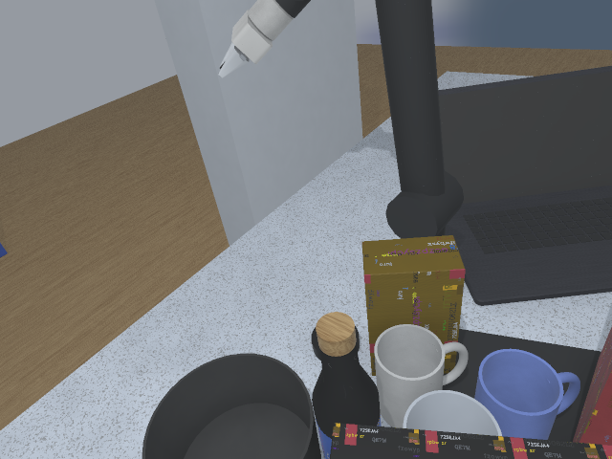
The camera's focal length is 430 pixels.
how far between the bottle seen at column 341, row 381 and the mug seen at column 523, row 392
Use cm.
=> approx. 24.6 centimeters
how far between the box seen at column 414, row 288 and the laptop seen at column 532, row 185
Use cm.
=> approx. 46.8 centimeters
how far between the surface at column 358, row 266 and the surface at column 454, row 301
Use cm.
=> approx. 27.5 centimeters
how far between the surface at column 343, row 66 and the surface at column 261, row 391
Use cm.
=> approx. 141.3 centimeters
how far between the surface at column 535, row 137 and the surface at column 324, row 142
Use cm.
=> approx. 99.5 centimeters
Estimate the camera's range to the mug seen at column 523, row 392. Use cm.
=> approx. 46.5 centimeters
